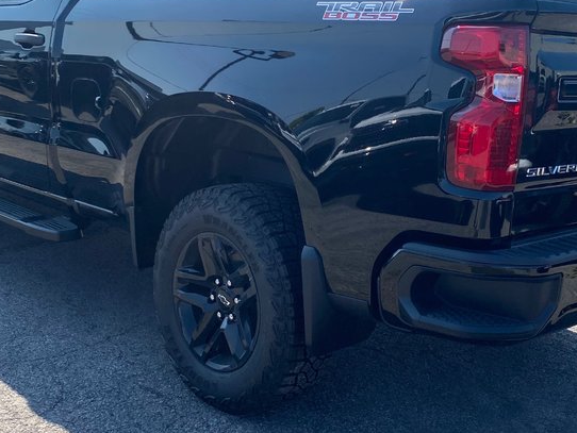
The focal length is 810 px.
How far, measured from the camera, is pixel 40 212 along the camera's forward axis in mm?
4294

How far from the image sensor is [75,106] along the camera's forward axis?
11.9 ft

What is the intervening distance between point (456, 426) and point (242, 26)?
171 centimetres

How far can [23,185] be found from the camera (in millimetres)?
4212

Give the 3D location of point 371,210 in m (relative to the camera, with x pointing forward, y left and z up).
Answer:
(2.50, -0.26, 0.02)

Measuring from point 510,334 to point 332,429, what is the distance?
1.00 m

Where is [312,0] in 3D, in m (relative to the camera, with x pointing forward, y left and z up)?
(2.71, -0.08, 0.73)

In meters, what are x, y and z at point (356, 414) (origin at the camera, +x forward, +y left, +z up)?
(3.19, -0.26, -0.77)

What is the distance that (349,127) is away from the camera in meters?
2.52

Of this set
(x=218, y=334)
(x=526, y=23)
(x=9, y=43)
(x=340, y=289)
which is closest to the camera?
(x=526, y=23)

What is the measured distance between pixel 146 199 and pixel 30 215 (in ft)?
2.90

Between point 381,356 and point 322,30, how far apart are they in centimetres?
170

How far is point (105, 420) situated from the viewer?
308cm

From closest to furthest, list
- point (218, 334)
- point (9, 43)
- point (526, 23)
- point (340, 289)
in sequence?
1. point (526, 23)
2. point (340, 289)
3. point (218, 334)
4. point (9, 43)

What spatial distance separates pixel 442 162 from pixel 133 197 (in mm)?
1583

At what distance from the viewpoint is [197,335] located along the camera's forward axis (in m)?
3.24

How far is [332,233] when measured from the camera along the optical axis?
2.64m

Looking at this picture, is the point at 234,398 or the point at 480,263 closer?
the point at 480,263

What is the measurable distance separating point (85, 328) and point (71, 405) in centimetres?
81

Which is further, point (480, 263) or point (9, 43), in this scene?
point (9, 43)

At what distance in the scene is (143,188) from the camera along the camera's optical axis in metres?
3.48

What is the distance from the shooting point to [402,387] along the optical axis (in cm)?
343

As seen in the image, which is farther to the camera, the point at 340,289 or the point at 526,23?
the point at 340,289
